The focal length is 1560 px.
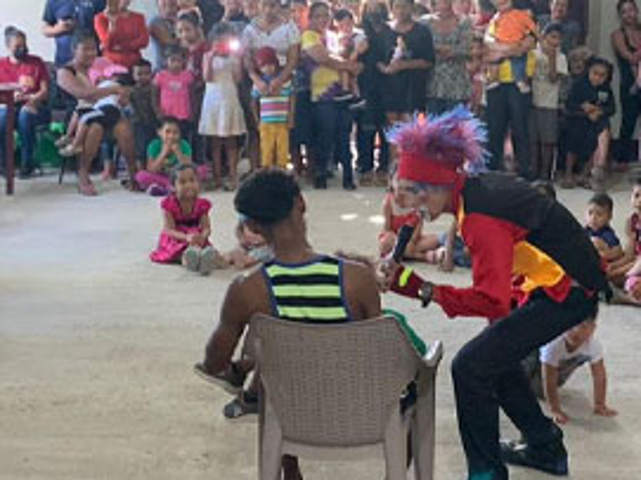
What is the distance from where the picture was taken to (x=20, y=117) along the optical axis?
11.0 metres

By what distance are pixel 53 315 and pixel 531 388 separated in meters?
2.65

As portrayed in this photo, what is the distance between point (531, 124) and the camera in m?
10.5

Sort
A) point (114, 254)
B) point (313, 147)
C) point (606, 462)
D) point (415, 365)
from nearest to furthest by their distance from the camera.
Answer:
point (415, 365), point (606, 462), point (114, 254), point (313, 147)

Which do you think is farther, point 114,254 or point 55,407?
point 114,254

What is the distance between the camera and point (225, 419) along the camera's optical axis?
5.46 m

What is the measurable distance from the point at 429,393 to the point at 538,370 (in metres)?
1.44

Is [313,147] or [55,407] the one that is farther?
[313,147]

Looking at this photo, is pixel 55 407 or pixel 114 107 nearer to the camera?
pixel 55 407

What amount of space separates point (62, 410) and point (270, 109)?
16.1ft

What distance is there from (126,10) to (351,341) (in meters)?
7.21

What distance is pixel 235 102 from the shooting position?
10.3 metres

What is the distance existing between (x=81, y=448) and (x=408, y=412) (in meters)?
1.42

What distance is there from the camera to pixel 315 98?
33.8 feet

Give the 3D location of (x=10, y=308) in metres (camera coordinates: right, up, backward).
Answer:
(-1.36, -0.30, -7.08)

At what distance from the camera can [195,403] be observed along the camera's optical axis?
18.6ft

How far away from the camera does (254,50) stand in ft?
34.1

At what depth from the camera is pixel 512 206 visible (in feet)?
14.2

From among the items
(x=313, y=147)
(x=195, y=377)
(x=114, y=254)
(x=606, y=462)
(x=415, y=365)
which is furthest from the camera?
(x=313, y=147)

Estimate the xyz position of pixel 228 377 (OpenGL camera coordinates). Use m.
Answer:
(-0.24, -0.36, -4.22)

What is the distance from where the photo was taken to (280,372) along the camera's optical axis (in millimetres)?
4012

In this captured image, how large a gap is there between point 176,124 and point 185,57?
0.62 metres

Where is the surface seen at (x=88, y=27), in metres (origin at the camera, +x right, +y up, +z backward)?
(-1.61, 1.49, -11.08)
